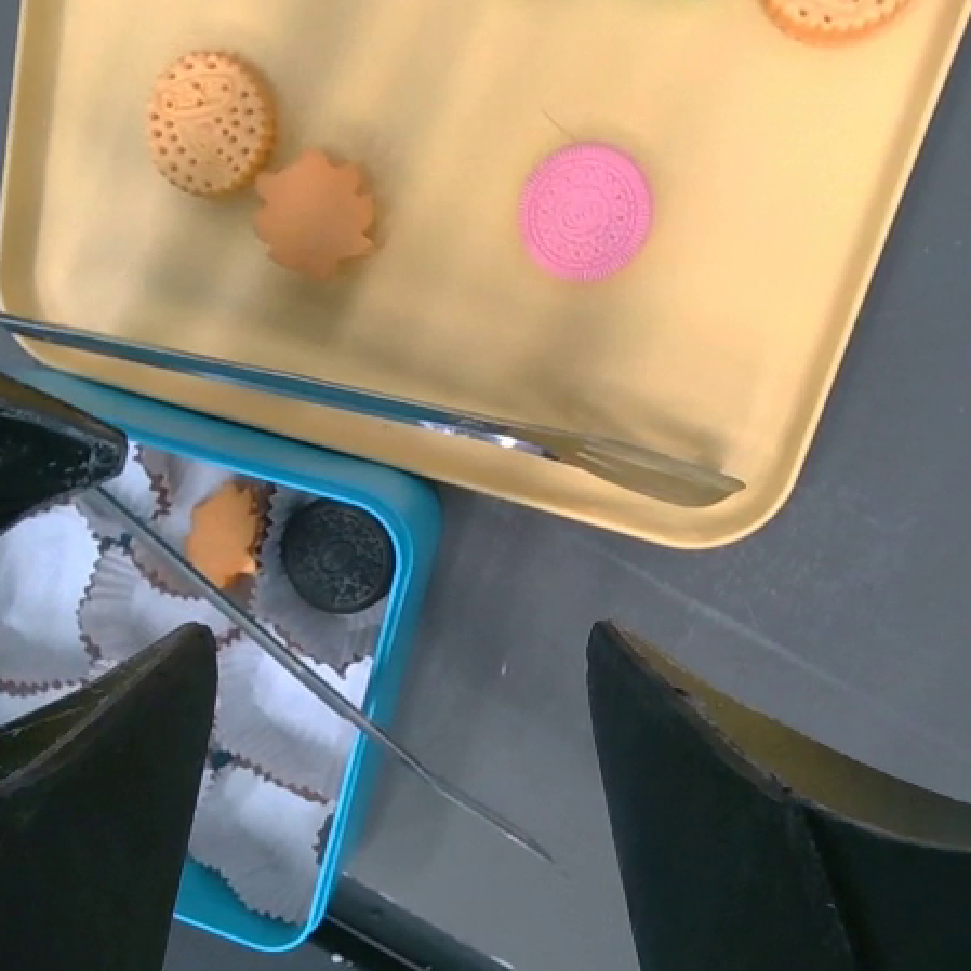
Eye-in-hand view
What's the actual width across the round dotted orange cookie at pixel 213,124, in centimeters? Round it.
5 centimeters
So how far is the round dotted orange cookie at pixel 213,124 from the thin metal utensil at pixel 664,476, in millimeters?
202 millimeters
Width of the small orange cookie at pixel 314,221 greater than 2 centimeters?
Yes
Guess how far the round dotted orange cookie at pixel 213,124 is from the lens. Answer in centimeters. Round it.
30 centimeters
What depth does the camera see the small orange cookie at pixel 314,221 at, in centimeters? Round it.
30 centimeters
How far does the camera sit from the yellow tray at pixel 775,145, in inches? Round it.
11 inches
